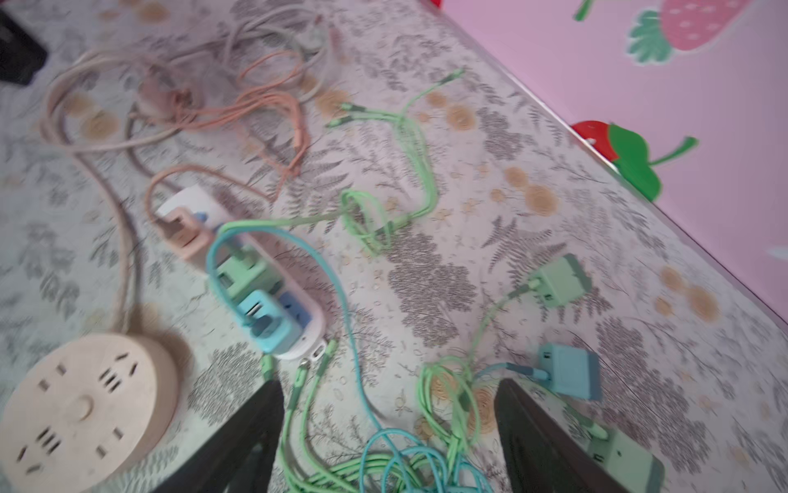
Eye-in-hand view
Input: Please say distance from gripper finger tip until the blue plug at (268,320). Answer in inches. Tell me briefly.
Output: About 5.1 inches straight-line.
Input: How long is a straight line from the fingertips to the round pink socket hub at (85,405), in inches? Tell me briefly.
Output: I'd put it at 10.1 inches.
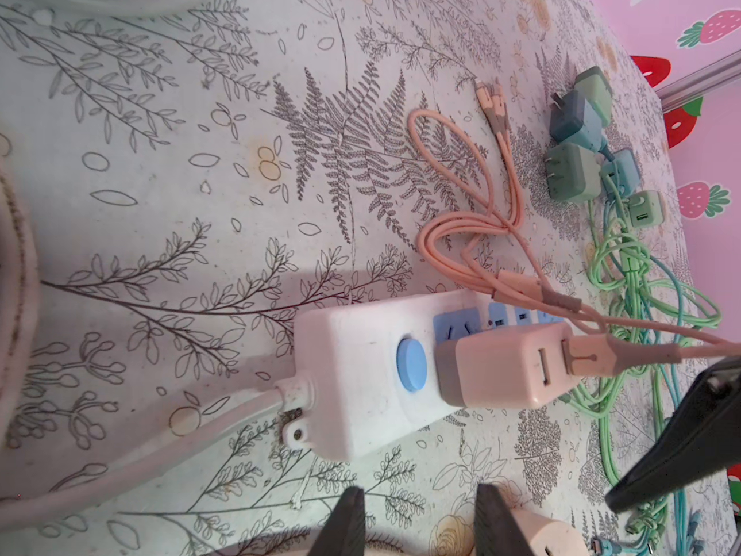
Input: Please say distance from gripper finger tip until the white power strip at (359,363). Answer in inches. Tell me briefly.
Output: About 2.2 inches straight-line.
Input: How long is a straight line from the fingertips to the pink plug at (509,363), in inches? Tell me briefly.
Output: I'd put it at 2.4 inches.
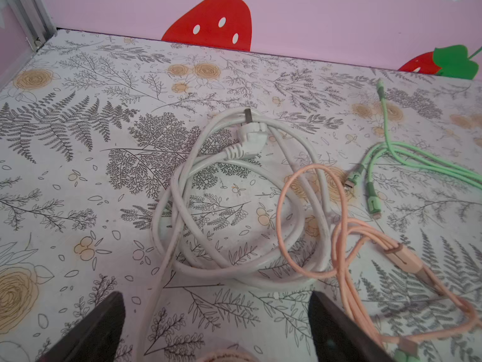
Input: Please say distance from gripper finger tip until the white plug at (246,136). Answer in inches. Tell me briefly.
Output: About 5.8 inches straight-line.
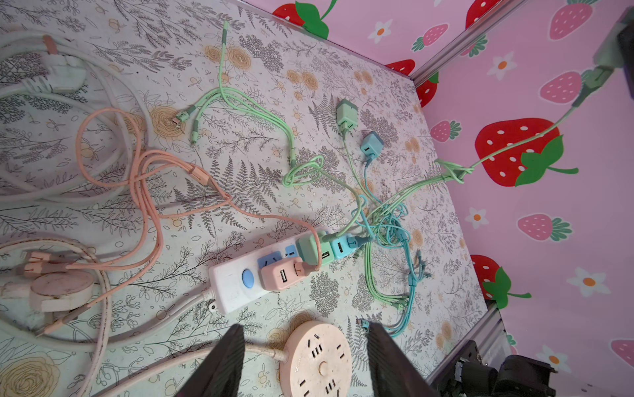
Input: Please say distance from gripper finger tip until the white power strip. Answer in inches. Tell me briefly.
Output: About 7.2 inches straight-line.
